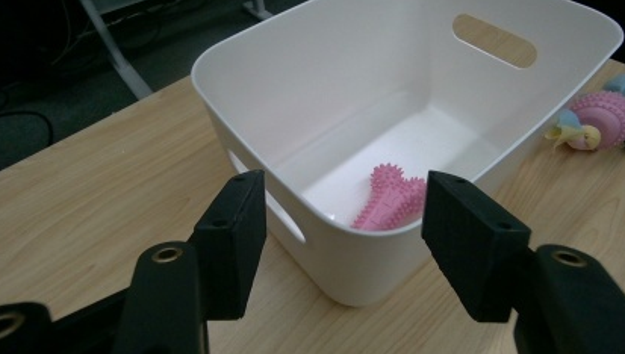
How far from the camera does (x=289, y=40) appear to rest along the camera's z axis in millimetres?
262

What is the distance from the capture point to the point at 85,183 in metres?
0.34

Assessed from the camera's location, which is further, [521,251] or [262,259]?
[262,259]

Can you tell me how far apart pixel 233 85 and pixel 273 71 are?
0.123 ft

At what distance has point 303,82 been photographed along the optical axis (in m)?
0.30

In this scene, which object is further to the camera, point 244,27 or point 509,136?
point 244,27

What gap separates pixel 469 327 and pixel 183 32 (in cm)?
191.9

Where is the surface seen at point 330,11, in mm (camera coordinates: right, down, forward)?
(15, -138, 274)

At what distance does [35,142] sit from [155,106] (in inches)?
49.67

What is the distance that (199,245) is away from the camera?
2.83 inches

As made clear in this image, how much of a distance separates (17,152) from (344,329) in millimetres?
1556

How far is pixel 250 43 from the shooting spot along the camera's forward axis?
23.8 centimetres

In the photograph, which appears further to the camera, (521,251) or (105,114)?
(105,114)

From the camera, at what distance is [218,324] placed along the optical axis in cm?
25.6

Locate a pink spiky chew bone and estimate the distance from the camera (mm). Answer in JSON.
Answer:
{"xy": [389, 195], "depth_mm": 275}

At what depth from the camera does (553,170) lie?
0.33 meters

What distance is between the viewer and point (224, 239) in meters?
0.07

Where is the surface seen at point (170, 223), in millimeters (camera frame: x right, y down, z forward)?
(-134, 44, 309)
